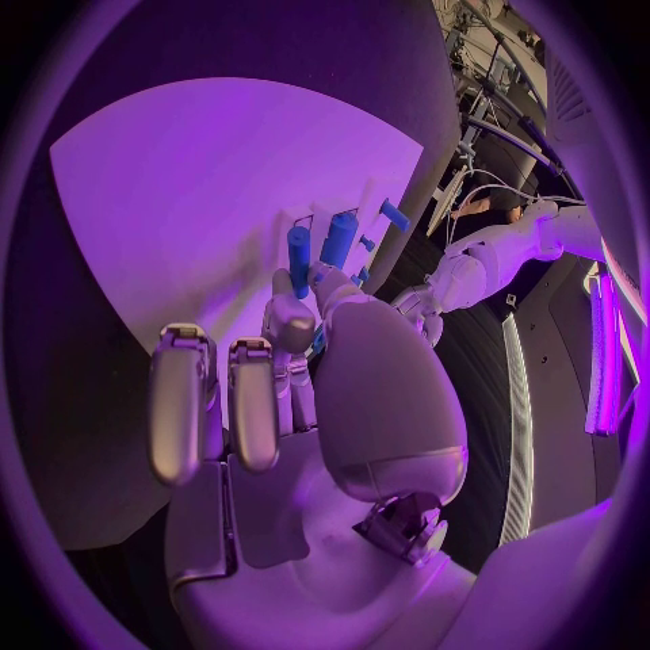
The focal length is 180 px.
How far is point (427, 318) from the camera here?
1.111 feet

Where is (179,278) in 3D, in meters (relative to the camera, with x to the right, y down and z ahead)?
(-0.078, -0.020, 0.083)

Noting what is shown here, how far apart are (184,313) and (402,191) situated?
340 millimetres

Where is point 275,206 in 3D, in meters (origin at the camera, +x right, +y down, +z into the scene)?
(-0.029, -0.062, 0.110)

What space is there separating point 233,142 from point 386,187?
210mm

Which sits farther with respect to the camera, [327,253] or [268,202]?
[327,253]

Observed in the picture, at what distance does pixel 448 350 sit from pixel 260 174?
1582mm

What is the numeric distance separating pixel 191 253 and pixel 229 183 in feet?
0.119

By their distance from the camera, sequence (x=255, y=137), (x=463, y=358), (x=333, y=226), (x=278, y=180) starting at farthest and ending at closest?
1. (x=463, y=358)
2. (x=333, y=226)
3. (x=278, y=180)
4. (x=255, y=137)

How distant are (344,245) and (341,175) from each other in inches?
2.01

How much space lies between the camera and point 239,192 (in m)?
0.085

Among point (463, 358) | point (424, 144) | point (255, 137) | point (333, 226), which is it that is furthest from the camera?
point (463, 358)

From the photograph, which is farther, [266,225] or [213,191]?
[266,225]

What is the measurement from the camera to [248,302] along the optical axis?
14.7cm

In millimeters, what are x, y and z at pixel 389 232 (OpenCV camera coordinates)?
(159, -167, 380)

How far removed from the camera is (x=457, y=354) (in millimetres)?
1245

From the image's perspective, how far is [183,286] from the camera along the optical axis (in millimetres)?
88

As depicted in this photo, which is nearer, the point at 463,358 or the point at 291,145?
the point at 291,145

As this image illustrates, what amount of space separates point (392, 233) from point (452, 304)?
200 millimetres

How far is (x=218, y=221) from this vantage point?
8.5 centimetres

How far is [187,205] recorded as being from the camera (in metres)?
0.066

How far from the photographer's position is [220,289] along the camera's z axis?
0.372 ft

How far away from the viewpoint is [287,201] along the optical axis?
0.115 meters
